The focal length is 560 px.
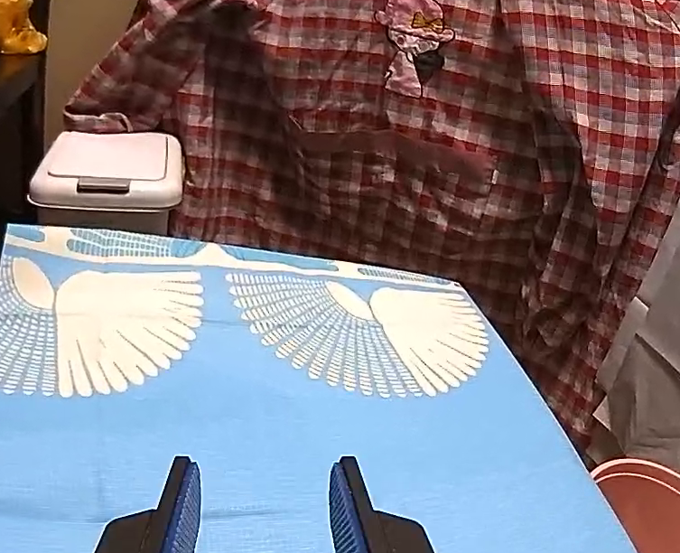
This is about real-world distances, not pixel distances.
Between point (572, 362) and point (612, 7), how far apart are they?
0.505 m

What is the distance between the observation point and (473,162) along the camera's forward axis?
76.4 centimetres

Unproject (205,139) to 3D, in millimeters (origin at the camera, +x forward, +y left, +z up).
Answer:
(821, 201, 213)

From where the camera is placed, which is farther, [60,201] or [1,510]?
[60,201]

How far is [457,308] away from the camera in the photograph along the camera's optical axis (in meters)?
0.601

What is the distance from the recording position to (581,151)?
0.660 m

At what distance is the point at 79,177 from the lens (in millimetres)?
622

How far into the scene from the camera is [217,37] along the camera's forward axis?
0.749 metres

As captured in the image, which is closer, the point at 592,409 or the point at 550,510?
the point at 550,510

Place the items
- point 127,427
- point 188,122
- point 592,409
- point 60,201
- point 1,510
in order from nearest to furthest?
point 1,510
point 127,427
point 60,201
point 592,409
point 188,122

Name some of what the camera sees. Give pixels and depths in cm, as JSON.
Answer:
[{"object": "white pedal bin", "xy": [104, 178], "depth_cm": 63.0}, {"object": "hanging plaid shirt", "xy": [411, 124], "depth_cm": 78.1}]

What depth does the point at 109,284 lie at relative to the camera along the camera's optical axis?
46.1cm

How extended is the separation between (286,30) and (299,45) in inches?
1.15

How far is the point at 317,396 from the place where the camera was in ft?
1.436

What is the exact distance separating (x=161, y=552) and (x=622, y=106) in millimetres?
714

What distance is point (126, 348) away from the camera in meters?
0.415

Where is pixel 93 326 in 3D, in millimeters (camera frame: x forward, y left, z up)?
(420, 200, -38)

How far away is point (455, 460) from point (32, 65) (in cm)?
71.3
